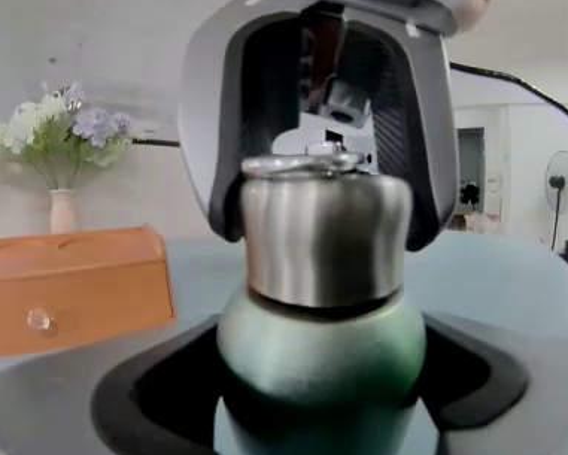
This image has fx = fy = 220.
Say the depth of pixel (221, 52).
6.9 cm
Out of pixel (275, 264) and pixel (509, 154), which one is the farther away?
pixel (509, 154)
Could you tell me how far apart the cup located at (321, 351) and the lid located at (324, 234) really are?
3.4 cm
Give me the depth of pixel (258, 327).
7.1 cm
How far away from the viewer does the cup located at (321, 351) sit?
6.1 cm
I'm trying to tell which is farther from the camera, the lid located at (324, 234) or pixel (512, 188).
pixel (512, 188)
